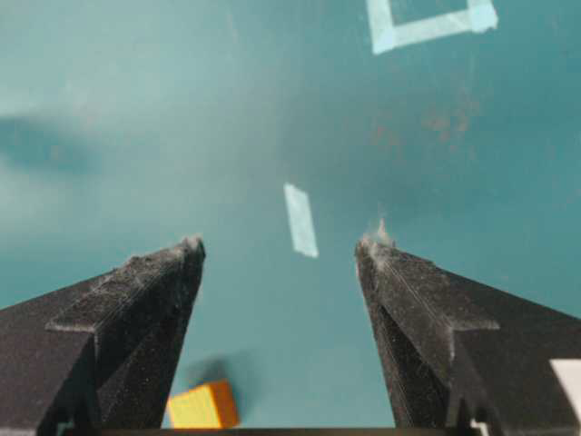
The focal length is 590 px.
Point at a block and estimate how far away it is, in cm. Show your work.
Position in the image: (201, 405)
Opposite edges: (168, 418), (234, 401)
Apparent span = √((234 - 168)² + (418 - 401)²) = 68 px
Actual span ≈ 3.5 cm
Distance from the camera = focal length × actual span / apparent span = 590 × 3.5 / 68 = 30.4 cm
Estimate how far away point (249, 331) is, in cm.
32.2
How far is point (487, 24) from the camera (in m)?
0.319
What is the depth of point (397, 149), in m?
0.320
